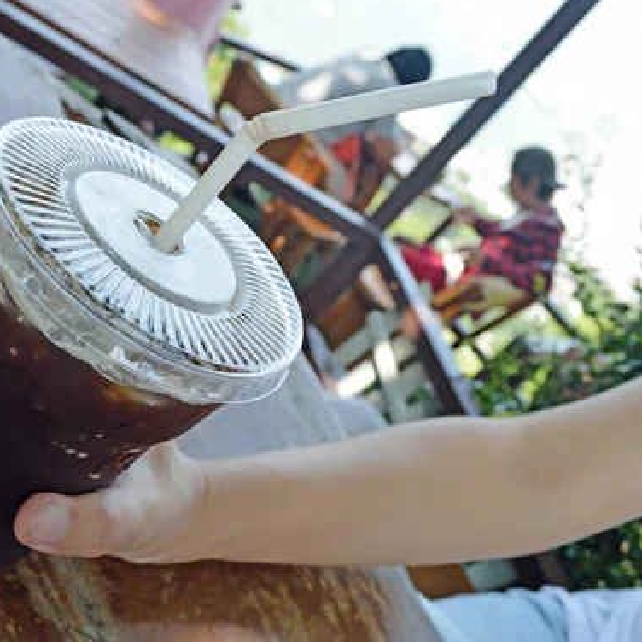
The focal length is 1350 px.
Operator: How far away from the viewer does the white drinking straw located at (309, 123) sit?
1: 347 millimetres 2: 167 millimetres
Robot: 1
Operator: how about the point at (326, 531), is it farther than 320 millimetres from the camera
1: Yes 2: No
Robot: 1
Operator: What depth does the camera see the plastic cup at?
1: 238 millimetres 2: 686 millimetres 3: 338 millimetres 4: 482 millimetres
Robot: 3
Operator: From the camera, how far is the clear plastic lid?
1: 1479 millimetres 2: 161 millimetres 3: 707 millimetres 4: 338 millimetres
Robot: 4
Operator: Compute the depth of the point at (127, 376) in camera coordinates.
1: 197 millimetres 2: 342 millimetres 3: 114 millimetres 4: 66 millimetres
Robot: 2
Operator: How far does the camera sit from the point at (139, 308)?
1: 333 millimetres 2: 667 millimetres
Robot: 1
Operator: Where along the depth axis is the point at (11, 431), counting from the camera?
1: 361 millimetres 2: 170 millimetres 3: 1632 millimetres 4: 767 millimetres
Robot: 1
